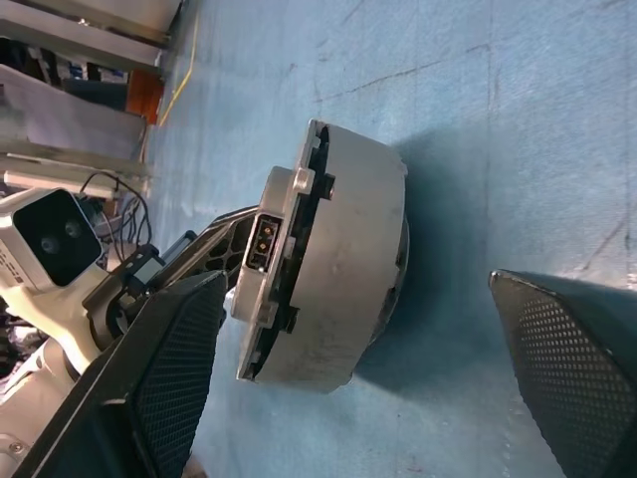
Q1. Please tell me the depth of the spot at pixel column 384, row 449 as seen from the camera.
A1. Depth: 145 millimetres.

Q2. Please tell me the depth of the spot at pixel column 333, row 109 as seen from the camera.
A2. Depth: 208 millimetres.

Q3. Please tell me the depth of the round metal motor housing at column 338, row 270 as seen from the camera.
A3. Depth: 108 millimetres.

Q4. Please tell me the depth of the spot at pixel column 271, row 320 as seen from the camera.
A4. Depth: 113 millimetres.

